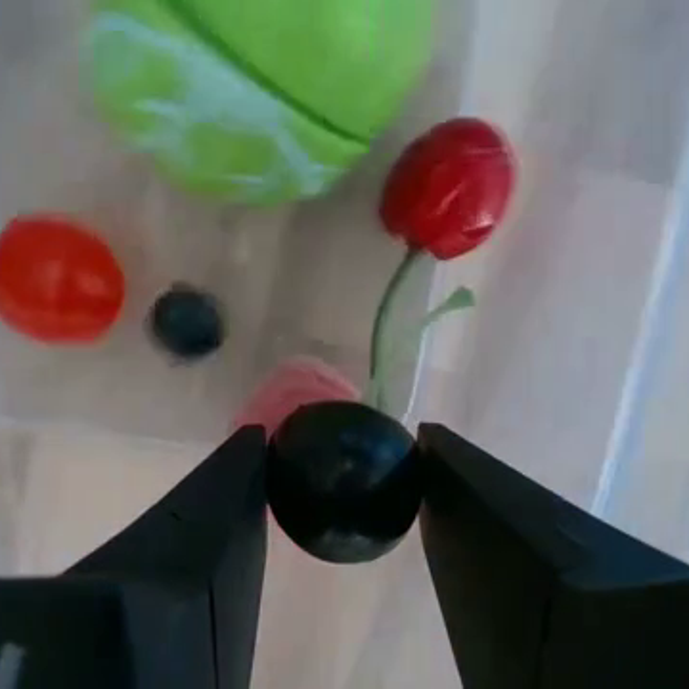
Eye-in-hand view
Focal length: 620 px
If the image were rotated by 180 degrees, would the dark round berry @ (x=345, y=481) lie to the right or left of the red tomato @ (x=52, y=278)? left
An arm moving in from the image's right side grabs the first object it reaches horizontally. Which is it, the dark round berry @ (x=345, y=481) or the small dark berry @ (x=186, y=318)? the dark round berry
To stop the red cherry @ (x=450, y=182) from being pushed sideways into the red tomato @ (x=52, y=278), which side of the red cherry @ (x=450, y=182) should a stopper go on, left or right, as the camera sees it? left
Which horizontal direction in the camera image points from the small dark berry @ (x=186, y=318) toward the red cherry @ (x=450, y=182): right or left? right
